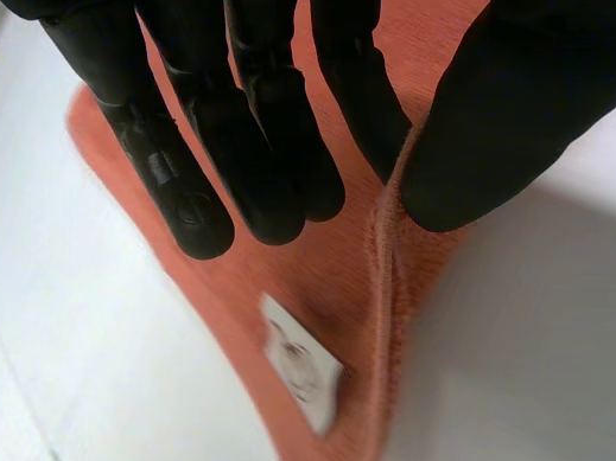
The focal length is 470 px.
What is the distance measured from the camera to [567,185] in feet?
0.483

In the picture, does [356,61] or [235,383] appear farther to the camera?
[235,383]

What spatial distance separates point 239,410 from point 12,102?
482 mm

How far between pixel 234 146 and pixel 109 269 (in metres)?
0.212

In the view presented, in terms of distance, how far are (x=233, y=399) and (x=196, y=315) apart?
51 millimetres

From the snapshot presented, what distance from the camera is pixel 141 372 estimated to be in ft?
0.833

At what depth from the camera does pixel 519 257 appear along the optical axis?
150 millimetres

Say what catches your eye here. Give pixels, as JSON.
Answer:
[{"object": "towel", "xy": [300, 269]}]

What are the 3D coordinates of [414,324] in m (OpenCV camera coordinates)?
(0.038, 0.034, 0.165)

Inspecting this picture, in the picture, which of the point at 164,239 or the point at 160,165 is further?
the point at 164,239

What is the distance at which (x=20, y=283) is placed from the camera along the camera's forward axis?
0.374 meters

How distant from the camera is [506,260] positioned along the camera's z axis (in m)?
0.152

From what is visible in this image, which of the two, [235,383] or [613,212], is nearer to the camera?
[613,212]

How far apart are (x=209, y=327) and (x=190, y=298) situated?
0.076 feet

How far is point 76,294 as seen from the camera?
1.044ft

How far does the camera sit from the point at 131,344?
26.6 centimetres

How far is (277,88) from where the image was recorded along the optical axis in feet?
0.448

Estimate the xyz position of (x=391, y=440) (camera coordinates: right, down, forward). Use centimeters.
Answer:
(2.9, 7.4, 15.9)
